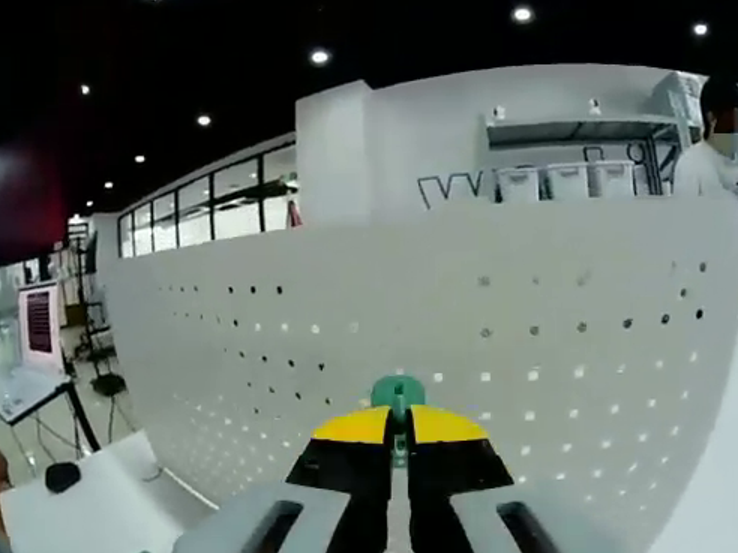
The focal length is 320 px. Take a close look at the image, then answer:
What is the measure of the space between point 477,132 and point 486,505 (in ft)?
9.061

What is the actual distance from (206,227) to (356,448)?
5.169m

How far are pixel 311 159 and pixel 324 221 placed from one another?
59.1 centimetres

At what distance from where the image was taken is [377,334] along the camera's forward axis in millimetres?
183

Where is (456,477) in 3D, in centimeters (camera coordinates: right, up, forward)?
(2.0, -5.1, 6.6)

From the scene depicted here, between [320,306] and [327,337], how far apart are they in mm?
21

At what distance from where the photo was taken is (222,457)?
11.41 inches

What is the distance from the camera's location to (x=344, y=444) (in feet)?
0.266

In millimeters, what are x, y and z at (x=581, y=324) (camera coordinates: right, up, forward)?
(107, -26, 134)

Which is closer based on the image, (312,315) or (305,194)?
(312,315)

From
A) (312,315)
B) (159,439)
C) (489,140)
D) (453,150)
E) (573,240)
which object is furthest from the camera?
(453,150)

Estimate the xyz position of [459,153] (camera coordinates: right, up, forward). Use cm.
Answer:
(74.6, 102.7, 242.9)

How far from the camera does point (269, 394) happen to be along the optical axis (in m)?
0.231

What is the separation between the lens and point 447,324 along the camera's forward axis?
0.164 metres

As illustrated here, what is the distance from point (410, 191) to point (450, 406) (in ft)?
8.559

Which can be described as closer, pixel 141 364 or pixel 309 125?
pixel 141 364

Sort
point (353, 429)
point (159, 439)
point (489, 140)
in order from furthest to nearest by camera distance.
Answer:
point (489, 140) → point (159, 439) → point (353, 429)

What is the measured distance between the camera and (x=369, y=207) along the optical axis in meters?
2.561

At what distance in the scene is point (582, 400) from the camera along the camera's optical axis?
5.39 inches

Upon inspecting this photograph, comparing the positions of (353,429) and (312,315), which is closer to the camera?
(353,429)

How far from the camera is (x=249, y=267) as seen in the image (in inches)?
8.62

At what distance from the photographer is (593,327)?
132 mm

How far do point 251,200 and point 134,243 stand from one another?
3651 millimetres
